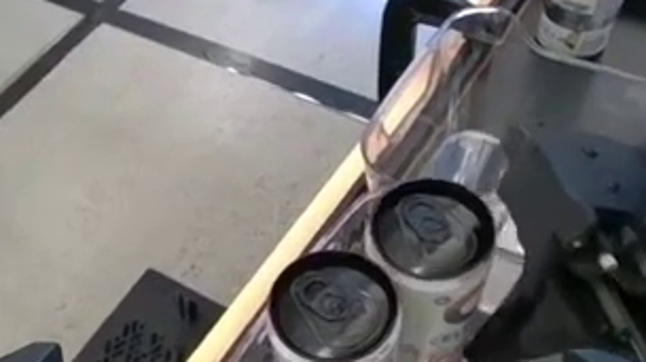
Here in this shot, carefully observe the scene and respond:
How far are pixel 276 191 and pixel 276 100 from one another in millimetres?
296

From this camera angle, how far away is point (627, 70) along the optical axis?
0.601 m

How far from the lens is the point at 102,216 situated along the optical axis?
5.138 feet

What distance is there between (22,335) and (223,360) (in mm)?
1120

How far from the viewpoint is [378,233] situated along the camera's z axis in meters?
0.308

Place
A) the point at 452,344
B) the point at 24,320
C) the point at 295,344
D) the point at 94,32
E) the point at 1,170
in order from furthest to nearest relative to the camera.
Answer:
the point at 94,32, the point at 1,170, the point at 24,320, the point at 452,344, the point at 295,344

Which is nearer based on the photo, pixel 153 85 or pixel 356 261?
pixel 356 261

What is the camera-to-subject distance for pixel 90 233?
1539mm

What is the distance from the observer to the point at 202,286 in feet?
4.698

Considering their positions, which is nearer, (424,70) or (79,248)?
(424,70)

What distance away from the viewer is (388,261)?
301 millimetres

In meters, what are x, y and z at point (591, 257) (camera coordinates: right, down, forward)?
(0.102, 0.030, 0.272)

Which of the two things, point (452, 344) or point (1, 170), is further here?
point (1, 170)

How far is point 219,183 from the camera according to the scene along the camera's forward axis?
1618 mm

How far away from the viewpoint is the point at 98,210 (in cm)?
158.0

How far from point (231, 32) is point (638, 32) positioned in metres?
1.459

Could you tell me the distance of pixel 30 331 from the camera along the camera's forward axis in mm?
1378

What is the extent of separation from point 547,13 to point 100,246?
1.169 metres

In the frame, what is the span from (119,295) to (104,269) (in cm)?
8.1

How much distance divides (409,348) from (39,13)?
6.689 feet

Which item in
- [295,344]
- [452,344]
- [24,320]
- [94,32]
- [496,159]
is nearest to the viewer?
[295,344]

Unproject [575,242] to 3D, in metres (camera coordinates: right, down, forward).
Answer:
(0.093, 0.024, 0.265)

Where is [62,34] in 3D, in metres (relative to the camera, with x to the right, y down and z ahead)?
(-0.766, -0.426, 2.003)
